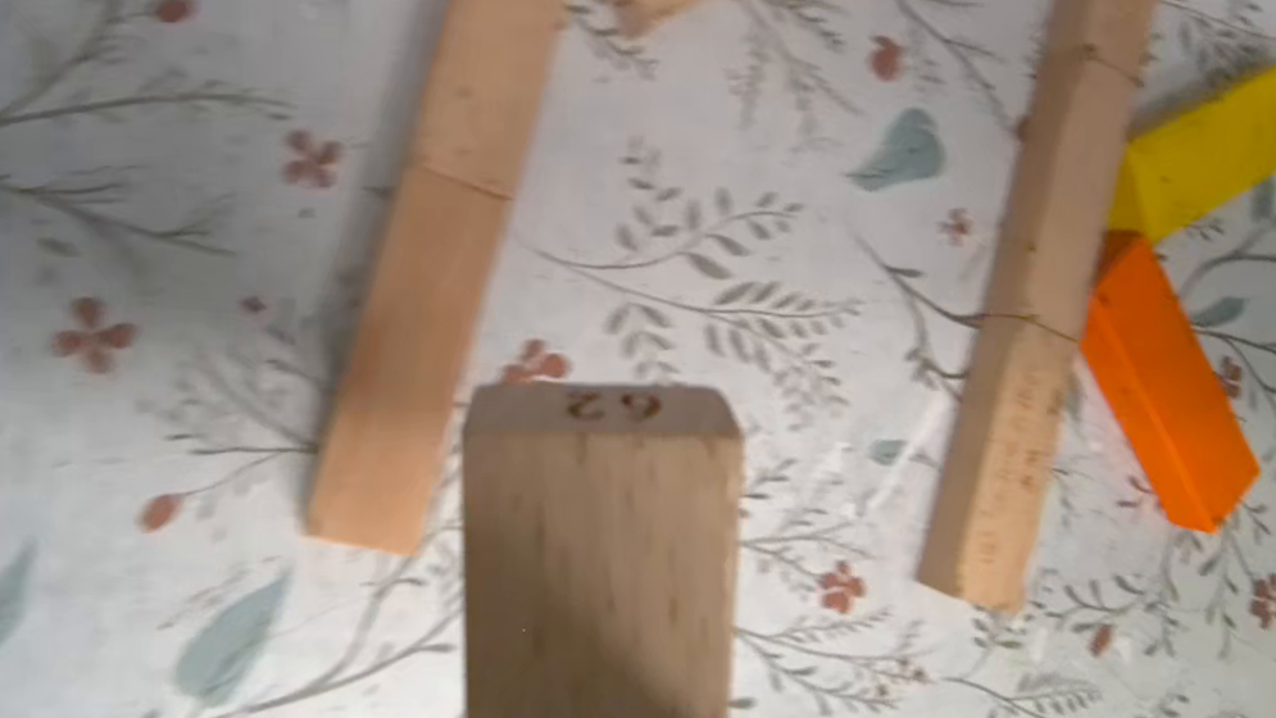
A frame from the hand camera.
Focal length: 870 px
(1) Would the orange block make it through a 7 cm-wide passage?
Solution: Yes.
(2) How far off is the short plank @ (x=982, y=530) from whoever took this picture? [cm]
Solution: 23.4 cm from the camera.
